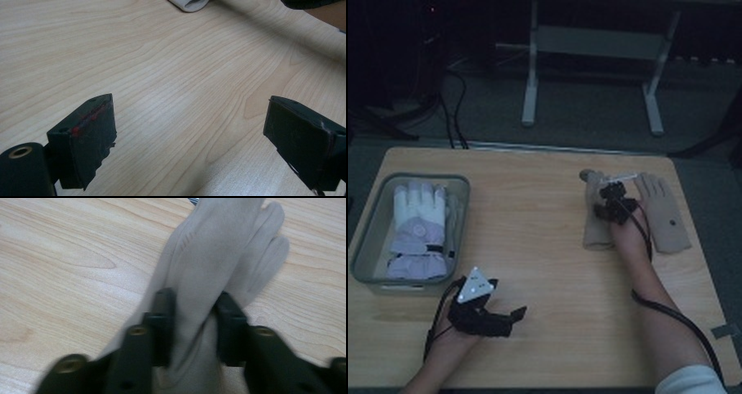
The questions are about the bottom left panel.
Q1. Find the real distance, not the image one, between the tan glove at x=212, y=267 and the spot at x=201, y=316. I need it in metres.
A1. The distance of the tan glove at x=212, y=267 from the spot at x=201, y=316 is about 0.027 metres.

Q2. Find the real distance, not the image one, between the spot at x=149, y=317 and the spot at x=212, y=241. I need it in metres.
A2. The distance of the spot at x=149, y=317 from the spot at x=212, y=241 is about 0.056 metres.

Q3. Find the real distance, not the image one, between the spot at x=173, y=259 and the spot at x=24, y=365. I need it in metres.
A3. The distance of the spot at x=173, y=259 from the spot at x=24, y=365 is about 0.105 metres.

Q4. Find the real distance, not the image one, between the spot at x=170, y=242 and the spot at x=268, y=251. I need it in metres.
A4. The distance of the spot at x=170, y=242 from the spot at x=268, y=251 is about 0.064 metres.

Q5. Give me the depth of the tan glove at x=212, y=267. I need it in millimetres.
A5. The distance between the lens and the tan glove at x=212, y=267 is 95 millimetres.

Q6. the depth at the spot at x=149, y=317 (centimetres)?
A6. The camera sees the spot at x=149, y=317 at a depth of 7.4 centimetres.

